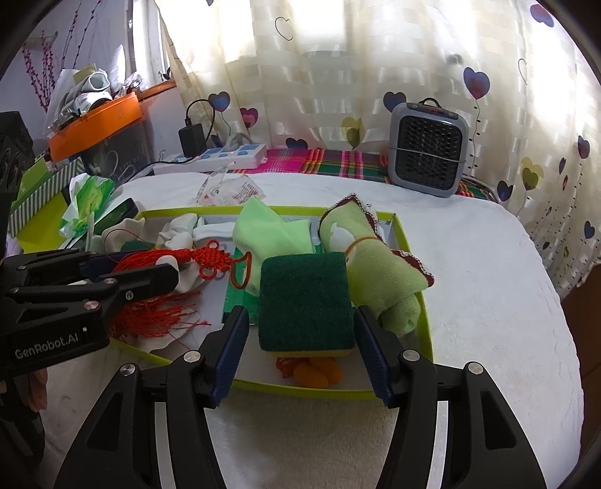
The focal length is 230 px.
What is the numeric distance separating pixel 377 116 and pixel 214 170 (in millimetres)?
325

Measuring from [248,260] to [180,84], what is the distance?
485mm

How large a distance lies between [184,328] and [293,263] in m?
0.09

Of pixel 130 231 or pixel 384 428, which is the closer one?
pixel 384 428

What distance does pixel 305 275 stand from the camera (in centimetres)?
12.1

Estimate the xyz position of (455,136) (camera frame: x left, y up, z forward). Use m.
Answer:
(-0.212, 0.156, 0.229)

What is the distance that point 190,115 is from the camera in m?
0.39

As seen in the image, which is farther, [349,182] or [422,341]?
[349,182]

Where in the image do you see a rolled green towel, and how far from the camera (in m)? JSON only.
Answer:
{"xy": [372, 271], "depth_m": 0.127}

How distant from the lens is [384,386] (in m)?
0.07

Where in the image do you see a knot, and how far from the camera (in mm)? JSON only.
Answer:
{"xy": [210, 258], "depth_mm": 174}

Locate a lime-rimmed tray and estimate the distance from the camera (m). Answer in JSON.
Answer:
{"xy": [423, 321], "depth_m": 0.120}

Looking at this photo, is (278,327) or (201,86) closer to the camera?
(278,327)

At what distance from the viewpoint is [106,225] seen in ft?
0.83

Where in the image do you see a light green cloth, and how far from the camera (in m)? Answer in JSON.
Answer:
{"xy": [271, 233], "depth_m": 0.158}

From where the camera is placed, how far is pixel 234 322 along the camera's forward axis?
10.1cm

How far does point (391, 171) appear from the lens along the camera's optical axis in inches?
12.28

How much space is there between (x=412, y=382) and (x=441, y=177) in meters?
0.31

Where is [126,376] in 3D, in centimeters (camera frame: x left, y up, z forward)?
(6.2, -4.5, 5.7)

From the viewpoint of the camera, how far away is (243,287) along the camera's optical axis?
0.16m

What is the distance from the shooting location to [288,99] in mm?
374
